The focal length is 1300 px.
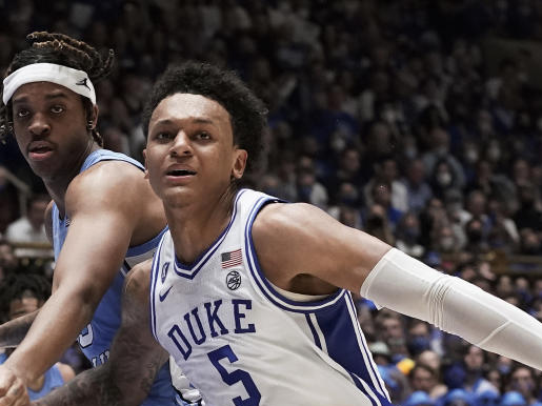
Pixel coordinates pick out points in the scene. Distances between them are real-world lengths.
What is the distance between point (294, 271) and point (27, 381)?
627 millimetres

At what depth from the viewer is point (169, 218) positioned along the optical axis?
10.4ft

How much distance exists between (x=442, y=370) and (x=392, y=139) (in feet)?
12.3

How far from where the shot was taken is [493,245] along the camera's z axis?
11.4 meters

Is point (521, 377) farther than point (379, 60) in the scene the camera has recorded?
No

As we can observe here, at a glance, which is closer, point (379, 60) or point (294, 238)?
point (294, 238)

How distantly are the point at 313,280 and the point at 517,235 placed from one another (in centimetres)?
912

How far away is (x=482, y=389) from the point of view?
8699 millimetres

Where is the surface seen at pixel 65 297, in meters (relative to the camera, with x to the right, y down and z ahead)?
(-0.48, 0.22, 3.09)

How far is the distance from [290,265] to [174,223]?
1.23 ft

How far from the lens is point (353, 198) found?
1083 centimetres

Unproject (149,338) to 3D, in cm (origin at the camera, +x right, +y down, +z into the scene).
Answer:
(-32, 35, 343)

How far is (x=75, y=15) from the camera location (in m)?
11.8

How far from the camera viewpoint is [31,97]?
3590 mm

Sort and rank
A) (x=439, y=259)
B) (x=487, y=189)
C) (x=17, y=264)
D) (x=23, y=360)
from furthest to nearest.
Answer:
(x=487, y=189), (x=439, y=259), (x=17, y=264), (x=23, y=360)

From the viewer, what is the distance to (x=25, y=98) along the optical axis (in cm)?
359

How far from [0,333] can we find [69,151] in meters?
0.55

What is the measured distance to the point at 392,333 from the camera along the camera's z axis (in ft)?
29.3

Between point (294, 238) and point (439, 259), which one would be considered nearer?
point (294, 238)

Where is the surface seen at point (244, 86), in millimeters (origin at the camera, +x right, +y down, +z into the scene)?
(-67, -296, 3318)

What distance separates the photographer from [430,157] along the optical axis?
40.3 ft

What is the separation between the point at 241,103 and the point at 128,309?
2.06 feet

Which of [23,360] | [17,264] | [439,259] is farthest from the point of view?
[439,259]
